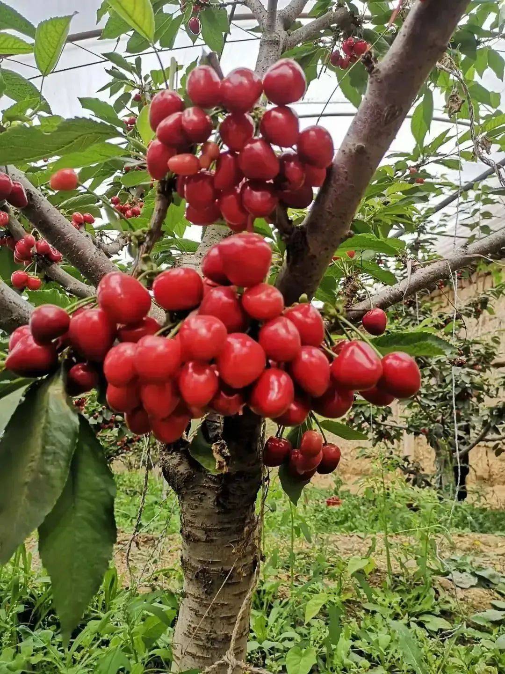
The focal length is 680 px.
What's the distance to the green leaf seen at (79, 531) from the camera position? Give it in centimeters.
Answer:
30.8
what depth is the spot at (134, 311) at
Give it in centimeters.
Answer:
32.7
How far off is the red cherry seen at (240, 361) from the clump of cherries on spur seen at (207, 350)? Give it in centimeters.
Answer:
1.6
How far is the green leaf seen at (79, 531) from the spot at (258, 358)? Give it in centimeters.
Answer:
11.3
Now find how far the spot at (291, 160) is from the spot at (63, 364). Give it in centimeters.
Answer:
15.4
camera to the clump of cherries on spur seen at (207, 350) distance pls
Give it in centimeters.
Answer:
30.9
